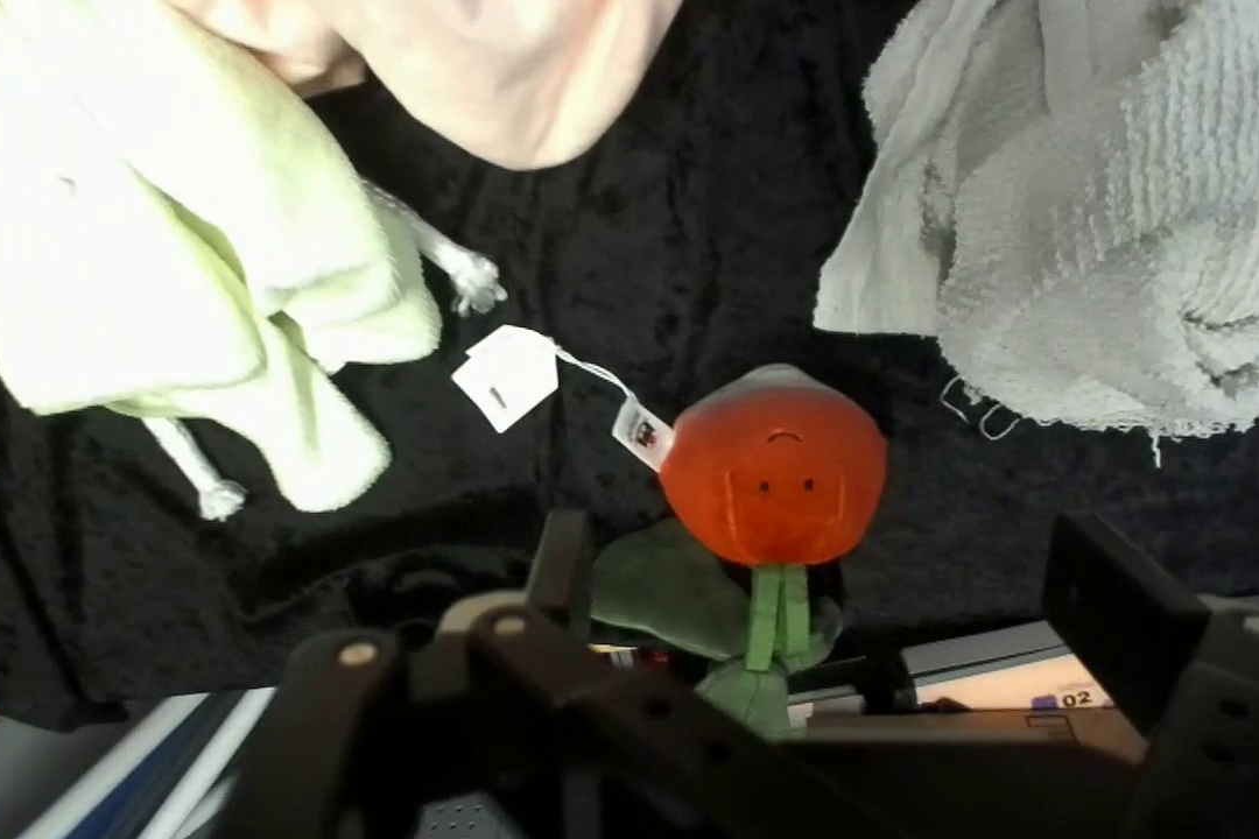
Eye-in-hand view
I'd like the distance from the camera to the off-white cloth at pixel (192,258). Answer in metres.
About 0.298 m

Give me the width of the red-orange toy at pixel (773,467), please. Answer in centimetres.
About 7.9 cm

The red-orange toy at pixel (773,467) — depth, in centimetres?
About 29.0 cm

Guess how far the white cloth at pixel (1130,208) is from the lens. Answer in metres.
About 0.210 m

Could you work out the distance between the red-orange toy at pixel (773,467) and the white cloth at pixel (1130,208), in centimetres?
About 13.0 cm

